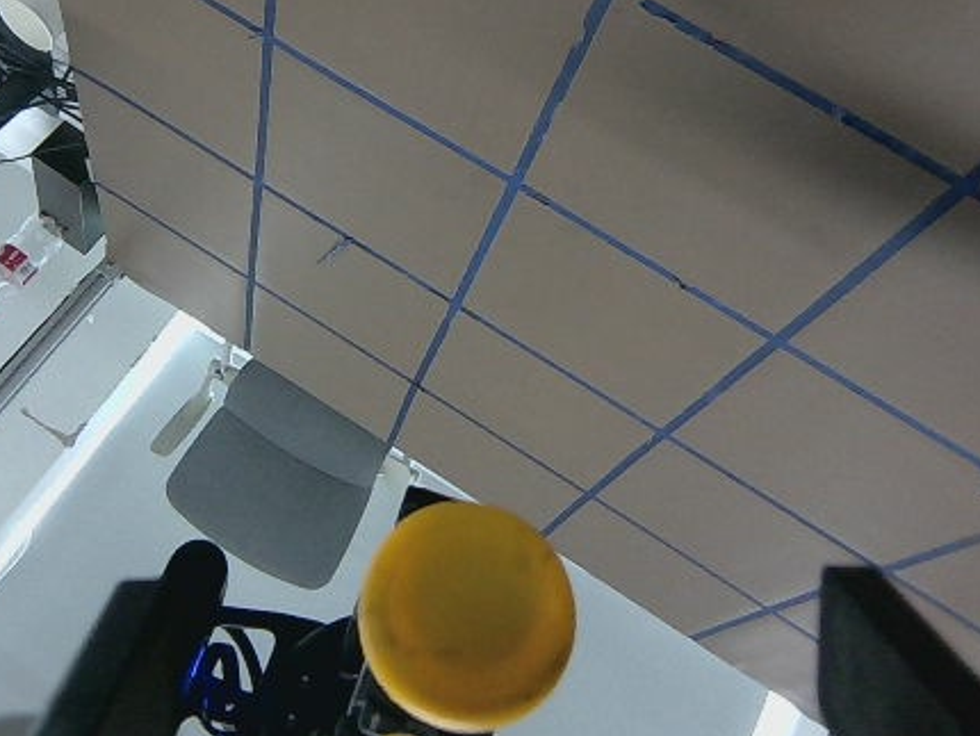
| the yellow cap at (466, 611) offset from the jaw tips along pointing direction | 53 millimeters. |
| required vertical end effector shift to the yellow cap at (466, 611), wrist frame | Down 29 millimeters. |
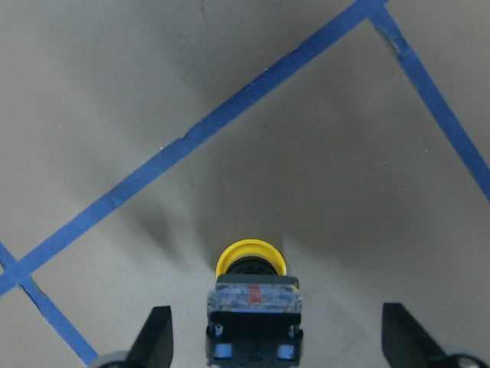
| the yellow cap at (249, 247) offset from the jaw tips along pointing direction | 38 millimeters. |
| required vertical end effector shift to the yellow cap at (249, 247), wrist frame | Up 19 millimeters. |
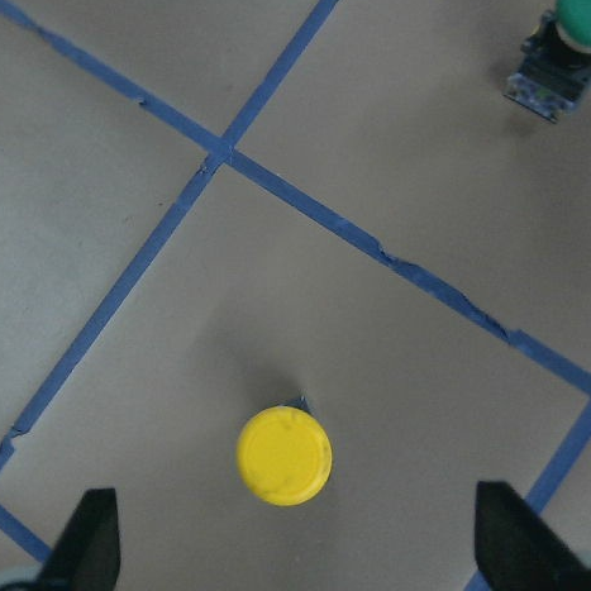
| the yellow cap at (285, 446) offset from the jaw tips along pointing direction | 77 millimeters. |
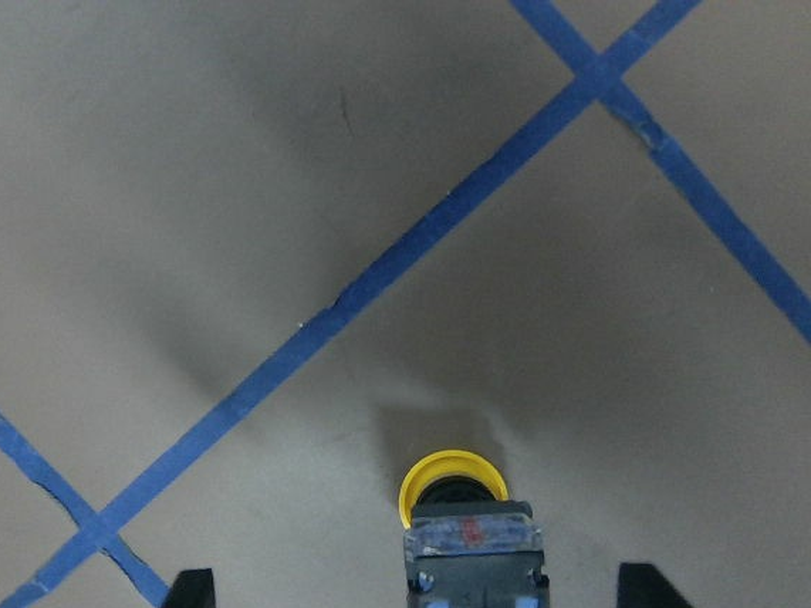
| the yellow cap at (439, 465) offset from the jaw tips along pointing direction | 76 millimeters. |
